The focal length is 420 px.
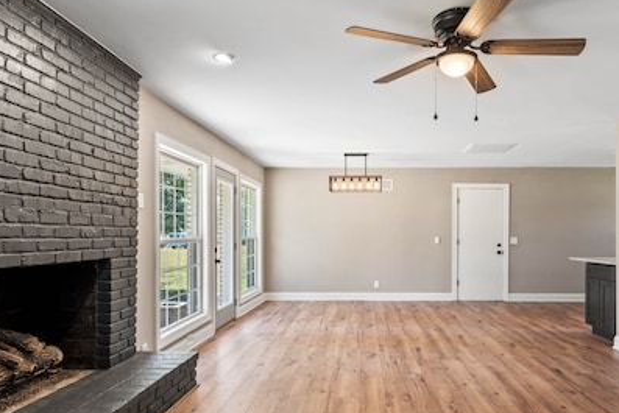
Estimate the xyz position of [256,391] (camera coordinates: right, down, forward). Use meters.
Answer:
(-0.39, 1.41, 3.19)

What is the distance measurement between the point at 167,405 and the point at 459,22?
297 cm

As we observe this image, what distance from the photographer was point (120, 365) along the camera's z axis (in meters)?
3.05

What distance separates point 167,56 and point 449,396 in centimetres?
315

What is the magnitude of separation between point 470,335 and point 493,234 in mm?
3017

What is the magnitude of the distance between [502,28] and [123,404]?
3.04 meters

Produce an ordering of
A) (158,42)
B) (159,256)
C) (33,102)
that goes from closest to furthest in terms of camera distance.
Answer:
(33,102) < (158,42) < (159,256)

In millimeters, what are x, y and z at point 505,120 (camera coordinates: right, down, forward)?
(2133, -921, 4399)

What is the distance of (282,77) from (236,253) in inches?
130

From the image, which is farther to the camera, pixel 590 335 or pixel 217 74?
pixel 590 335

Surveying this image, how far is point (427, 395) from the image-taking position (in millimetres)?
2976

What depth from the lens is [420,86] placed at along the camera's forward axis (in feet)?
11.5

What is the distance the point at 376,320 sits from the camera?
19.0 ft

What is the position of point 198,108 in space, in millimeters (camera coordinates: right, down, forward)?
(-1024, -925, 4346)

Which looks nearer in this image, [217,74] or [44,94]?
[44,94]

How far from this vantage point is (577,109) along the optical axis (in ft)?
12.8

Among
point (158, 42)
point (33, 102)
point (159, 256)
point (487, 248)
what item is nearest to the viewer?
point (33, 102)

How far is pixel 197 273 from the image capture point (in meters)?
4.96

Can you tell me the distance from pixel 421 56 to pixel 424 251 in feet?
16.4

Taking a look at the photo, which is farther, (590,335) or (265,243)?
(265,243)

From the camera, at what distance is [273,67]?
3247 millimetres

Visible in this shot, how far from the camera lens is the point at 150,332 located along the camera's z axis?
12.3 feet

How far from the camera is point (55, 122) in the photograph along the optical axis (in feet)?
8.75
